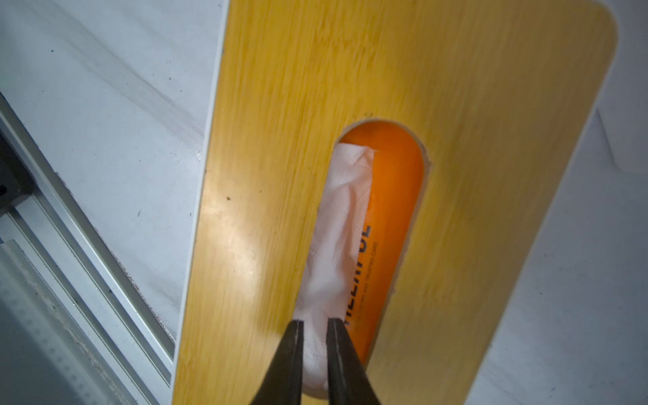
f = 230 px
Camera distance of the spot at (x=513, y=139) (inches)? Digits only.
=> 3.4
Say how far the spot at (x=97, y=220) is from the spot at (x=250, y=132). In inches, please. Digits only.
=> 7.7
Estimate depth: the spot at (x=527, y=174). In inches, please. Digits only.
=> 3.5
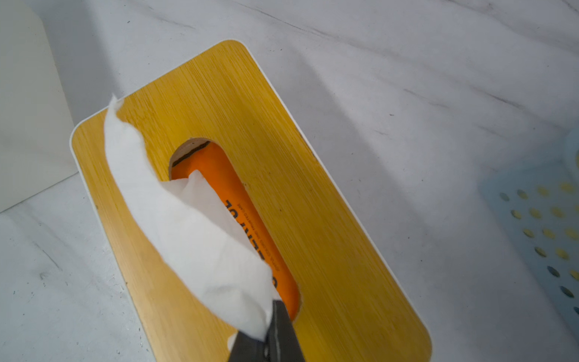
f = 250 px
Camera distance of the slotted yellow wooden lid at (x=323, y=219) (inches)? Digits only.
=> 5.6
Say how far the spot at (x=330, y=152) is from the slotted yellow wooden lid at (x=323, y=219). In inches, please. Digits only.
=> 4.8
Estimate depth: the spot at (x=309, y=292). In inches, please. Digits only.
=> 5.3
